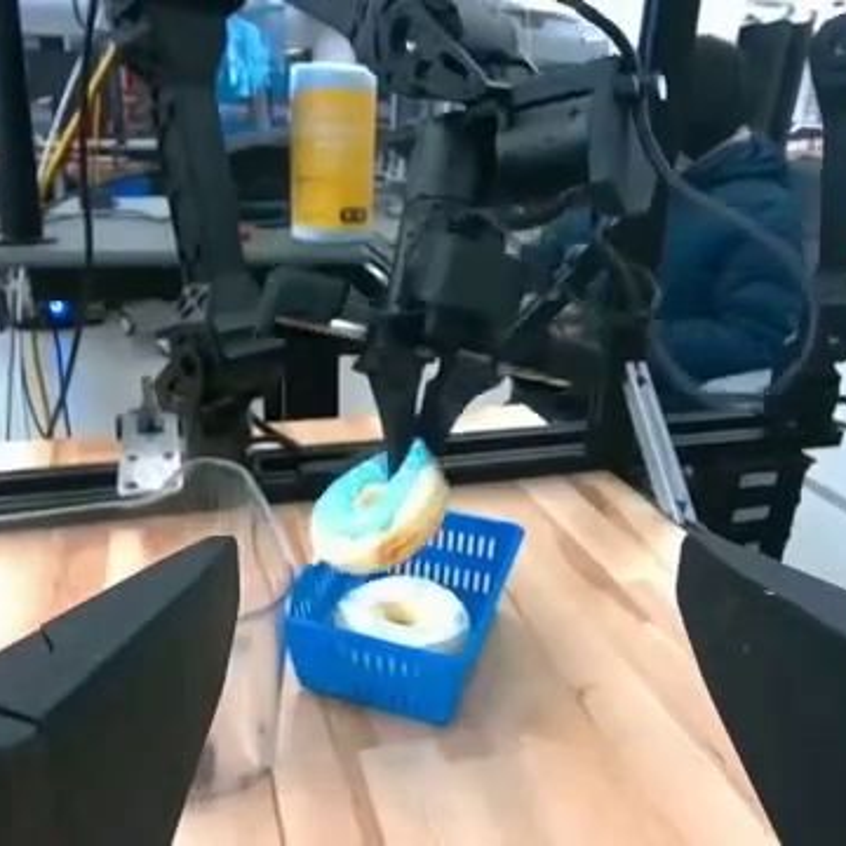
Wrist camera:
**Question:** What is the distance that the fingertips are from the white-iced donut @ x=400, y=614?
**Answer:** From the fingertips, the distance to the white-iced donut @ x=400, y=614 comes to 36.4 centimetres.

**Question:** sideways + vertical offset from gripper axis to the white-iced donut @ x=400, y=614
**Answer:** The in-plane displacement from the gripper axis to the white-iced donut @ x=400, y=614 amounts to 0.8 centimetres left and 20.7 centimetres down.

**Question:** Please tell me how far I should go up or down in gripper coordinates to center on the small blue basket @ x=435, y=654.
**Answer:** In the gripper frame, the vertical correction needed to align with the small blue basket @ x=435, y=654 is 18.6 centimetres down.

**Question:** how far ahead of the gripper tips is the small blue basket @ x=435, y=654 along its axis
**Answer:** The approach depth from the fingertips to the small blue basket @ x=435, y=654 is about 23.2 centimetres.

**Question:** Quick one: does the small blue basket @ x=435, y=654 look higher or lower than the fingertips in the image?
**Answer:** The small blue basket @ x=435, y=654 is lower in the image.

